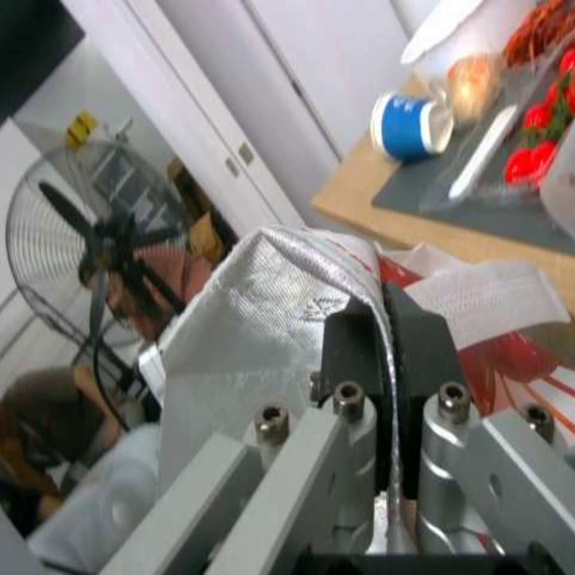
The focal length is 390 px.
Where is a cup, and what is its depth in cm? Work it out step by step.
Location: (412, 128)
Endpoints: (370, 123), (451, 133)
Size in the image = √((451 - 370)² + (133 - 123)²) = 82 px
True size ≈ 12.7 cm
Distance from the camera = focal length × true size / size in the image = 390 × 12.7 / 82 = 60.4 cm
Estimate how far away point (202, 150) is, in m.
1.153
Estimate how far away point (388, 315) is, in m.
0.128
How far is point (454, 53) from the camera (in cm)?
56.2
